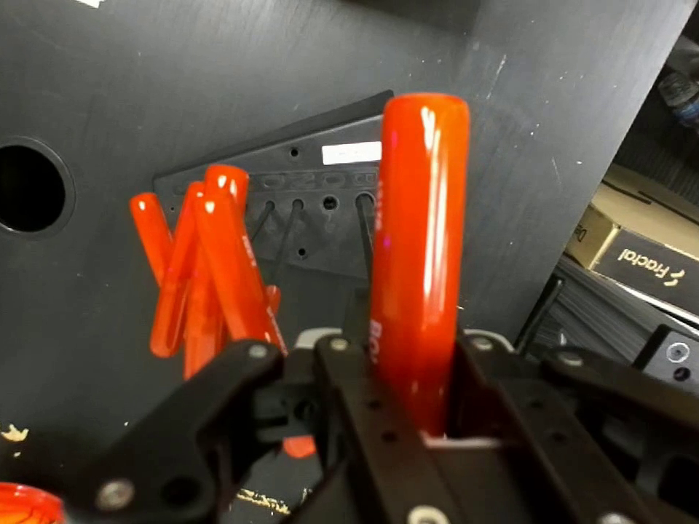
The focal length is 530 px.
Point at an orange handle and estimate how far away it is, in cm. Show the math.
Location: (424, 135)
Edges: (373, 260), (460, 266)
Size in pixels = sqrt((460 - 373)**2 + (266 - 260)**2) = 87 px
Physical size ~ 2.1 cm
Distance from the camera = focal length * physical size / size in pixels = 530 * 2.1 / 87 = 12.8 cm
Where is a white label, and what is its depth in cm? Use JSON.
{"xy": [343, 153], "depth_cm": 37.8}
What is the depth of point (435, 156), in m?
0.12
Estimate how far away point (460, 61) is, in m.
0.40
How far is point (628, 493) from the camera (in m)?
0.07
